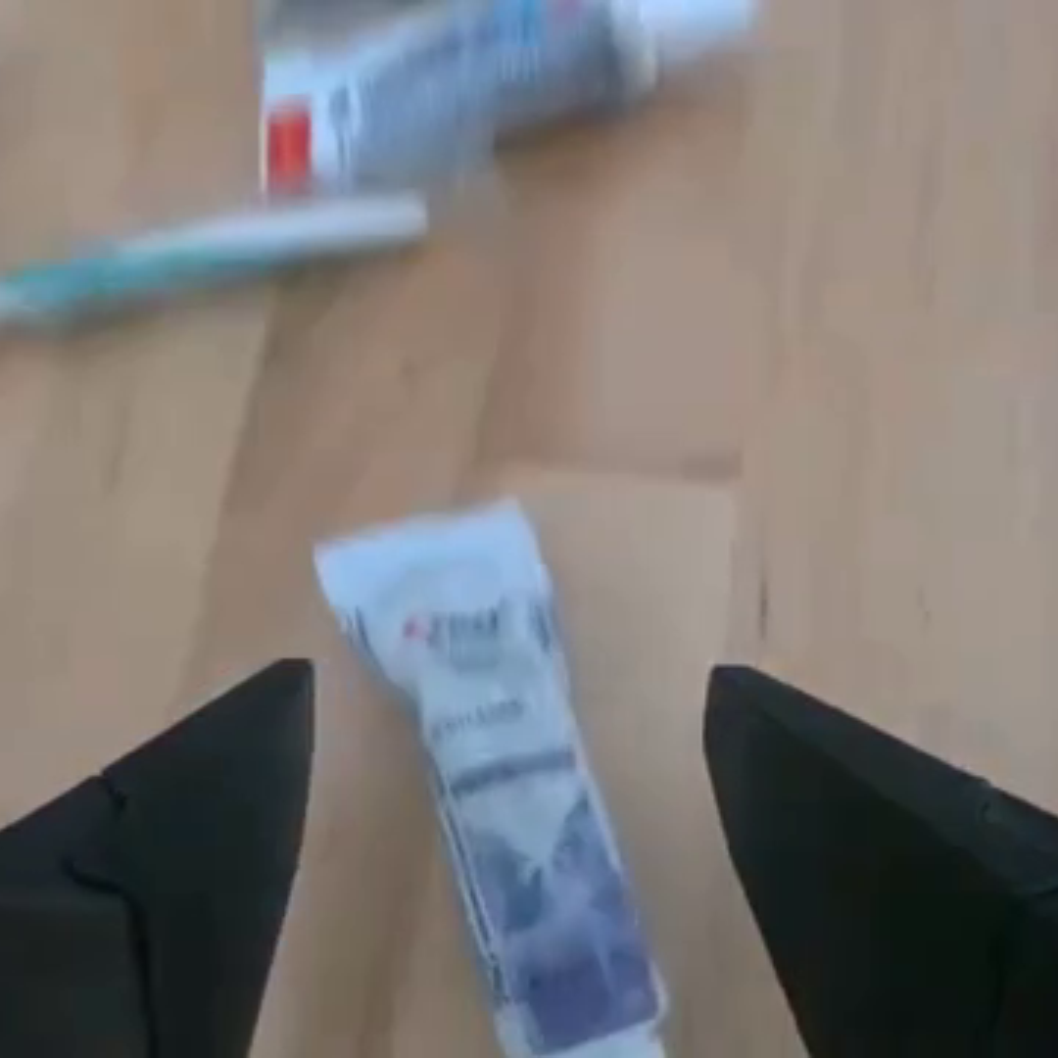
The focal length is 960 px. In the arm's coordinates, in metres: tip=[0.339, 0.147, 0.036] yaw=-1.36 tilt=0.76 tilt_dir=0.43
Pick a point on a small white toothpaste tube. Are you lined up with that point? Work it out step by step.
Small white toothpaste tube: at (492, 771)
Going straight down, the gripper lands at: (555, 740)
Offset right in the picture ~ -0.008 m
Offset up in the picture ~ -0.004 m
Picture right, in the arm's axes = (cos(yaw), sin(yaw)) = (cos(-1.36), sin(-1.36)) = (0.209, -0.978)
Picture up, in the arm's axes = (-sin(yaw), cos(yaw)) = (0.978, 0.209)
Move = offset right * picture right + offset up * picture up = -0.008 * (0.209, -0.978) + (-0.004) * (0.978, 0.209) = (-0.006, 0.007) m
Target = tip + move = (0.339, 0.147) + (-0.006, 0.007) = (0.333, 0.154) m
Distance to move = sqrt((-0.006)**2 + 0.007**2) = 0.009 m
Lined up (within 0.02 m)? 0.009 < 0.02, so yes
